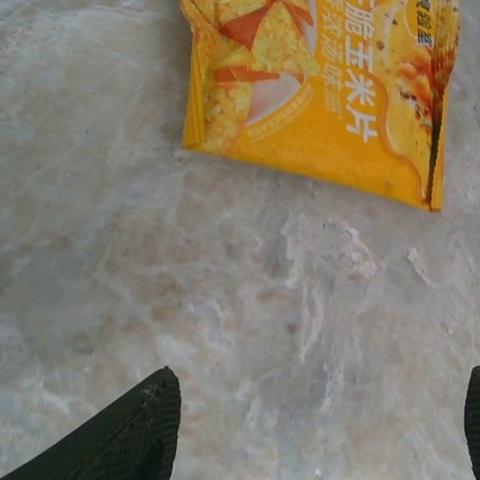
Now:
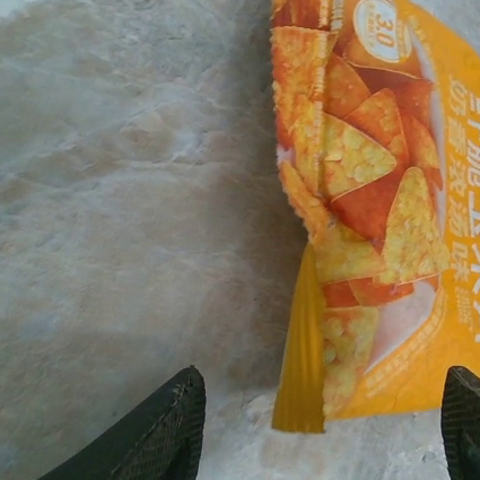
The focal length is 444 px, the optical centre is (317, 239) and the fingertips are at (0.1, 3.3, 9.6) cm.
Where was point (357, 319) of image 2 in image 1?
[235, 89]
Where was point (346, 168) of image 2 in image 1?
[232, 7]
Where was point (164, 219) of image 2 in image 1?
[116, 38]
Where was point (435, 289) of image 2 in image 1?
[300, 82]
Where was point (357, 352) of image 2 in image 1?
[237, 110]
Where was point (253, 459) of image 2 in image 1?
[179, 182]
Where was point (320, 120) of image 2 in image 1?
out of view
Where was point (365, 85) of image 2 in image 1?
out of view
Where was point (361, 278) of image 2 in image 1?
[239, 66]
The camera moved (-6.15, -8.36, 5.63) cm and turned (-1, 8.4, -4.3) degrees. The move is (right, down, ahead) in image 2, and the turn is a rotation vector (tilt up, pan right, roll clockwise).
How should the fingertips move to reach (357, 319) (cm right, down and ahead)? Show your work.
Match in image 1: (235, 89)
Lens distortion: small
With the camera's turn undone = (235, 89) rotated by (1, -8.4, 4.3) degrees = (177, 66)
Parallax in y = 66 - 319 = -253 px
Pixels from centre = 66 - 239 = -173 px
Depth = (focal length * move down - pixels from centre * move ahead) / parallax = (444 * (-8.36) - (-173) * 5.63) / (-253) = (-3711.84 - (-973.99)) / (-253) = -2737.85 / (-253) = 10.8 cm
Right of the camera = (x - centre x) * depth / focal length = (357 - 317) * 10.8 / 444 = 1.0 cm
Down from the camera = (y - centre y) * depth / focal length = (319 - 239) * 10.8 / 444 = 1.9 cm
Offset = (right, down, depth) - fingertips = (1.0, 1.9, 10.8) - (0.1, 3.3, 9.6) = (0.9, -1.4, 1.2) cm
Would closing now pinch that exact spot? no
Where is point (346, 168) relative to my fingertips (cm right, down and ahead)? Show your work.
Match in image 1: (232, 7)
Lens distortion: small
With the camera's turn undone = (232, 7) rotated by (1, -8.4, 4.3) degrees = (180, -20)
Parallax in y = -20 - 168 = -188 px
Pixels from centre = -20 - 239 = -259 px
Depth = (focal length * move down - pixels from centre * move ahead) / parallax = (444 * (-8.36) - (-259) * 5.63) / (-188) = (-3711.84 - (-1458.17)) / (-188) = -2253.67 / (-188) = 12.0 cm
Right of the camera = (x - centre x) * depth / focal length = (346 - 317) * 12.0 / 444 = 0.8 cm
Down from the camera = (y - centre y) * depth / focal length = (168 - 239) * 12.0 / 444 = -1.9 cm
Offset = (right, down, depth) - fingertips = (0.8, -1.9, 12.0) - (0.1, 3.3, 9.6) = (0.7, -5.2, 2.4) cm
Would closing now pinch that exact spot? no
